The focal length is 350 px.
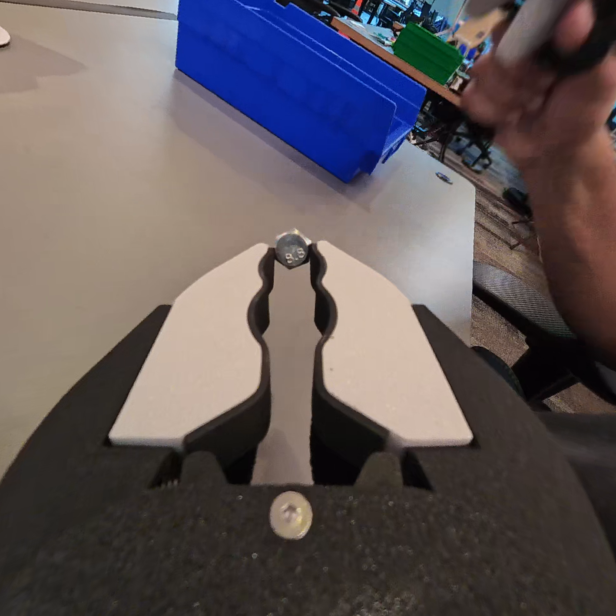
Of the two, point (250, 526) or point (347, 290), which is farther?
point (347, 290)

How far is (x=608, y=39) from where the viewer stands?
184 millimetres

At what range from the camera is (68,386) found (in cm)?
15.4

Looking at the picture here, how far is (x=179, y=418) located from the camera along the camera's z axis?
0.067m

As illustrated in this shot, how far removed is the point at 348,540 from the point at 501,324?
2044 mm

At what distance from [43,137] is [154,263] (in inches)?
5.42

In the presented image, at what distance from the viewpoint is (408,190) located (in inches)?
18.94

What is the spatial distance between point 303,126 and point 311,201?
10.7 cm

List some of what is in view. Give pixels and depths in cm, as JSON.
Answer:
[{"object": "steel hex bolt", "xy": [290, 249], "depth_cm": 12.9}]

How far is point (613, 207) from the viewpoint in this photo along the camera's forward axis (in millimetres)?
306

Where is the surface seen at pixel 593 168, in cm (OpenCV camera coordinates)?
(23.1, -11.6, 28.2)

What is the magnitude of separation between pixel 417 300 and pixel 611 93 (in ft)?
0.622

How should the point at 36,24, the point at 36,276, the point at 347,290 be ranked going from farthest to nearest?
the point at 36,24 → the point at 36,276 → the point at 347,290

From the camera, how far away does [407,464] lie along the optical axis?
0.066m

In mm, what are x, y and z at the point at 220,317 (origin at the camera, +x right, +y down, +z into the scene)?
(-23, 2, 90)

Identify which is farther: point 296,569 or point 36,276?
point 36,276

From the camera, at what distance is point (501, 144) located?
28.0 cm

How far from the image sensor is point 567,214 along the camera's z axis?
1.030 feet
